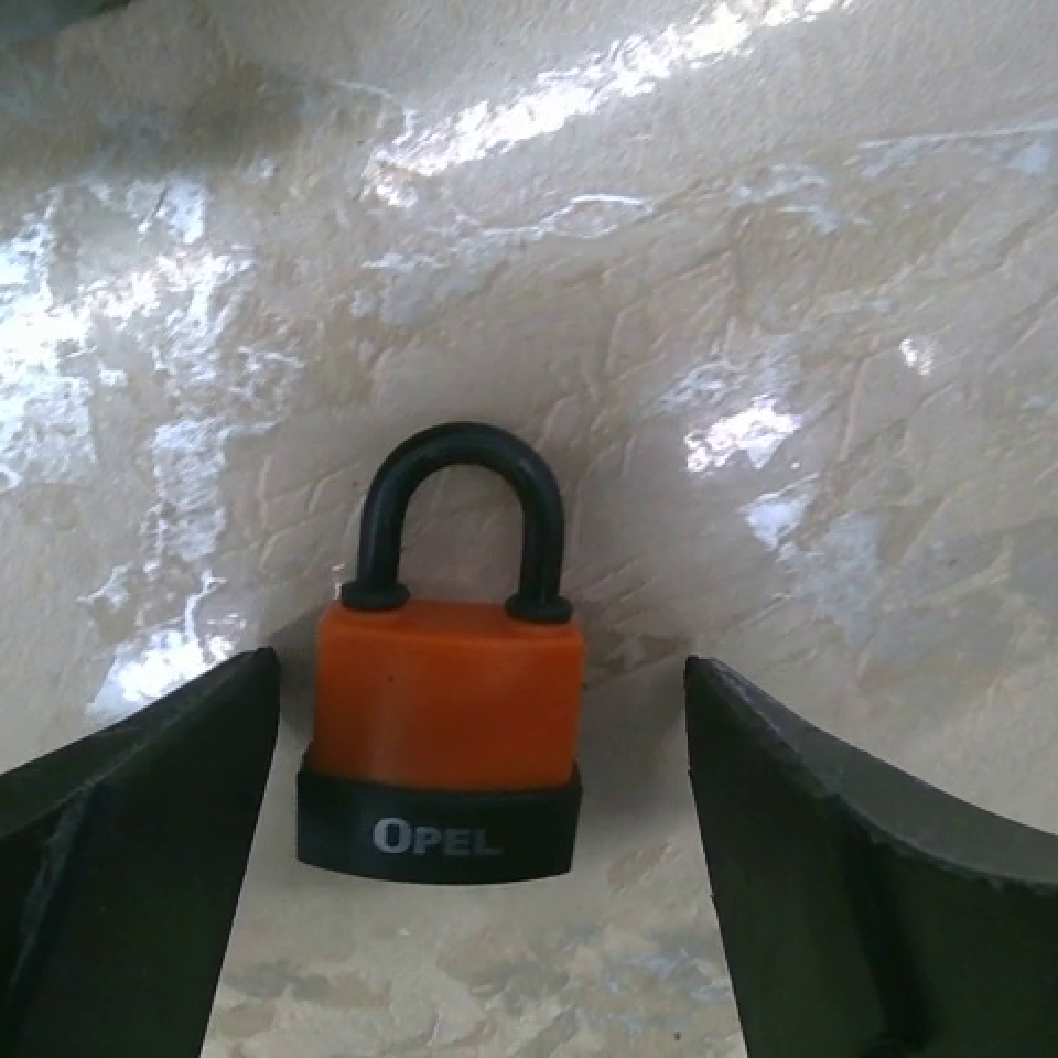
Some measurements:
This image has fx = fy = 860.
The real-world width of the orange padlock located at (439, 776) is close to four centimetres.
The estimated depth of the orange padlock located at (439, 776) from the camera is thirteen centimetres.
Tip to tip, the orange padlock located at (439, 776) measures about seven centimetres.
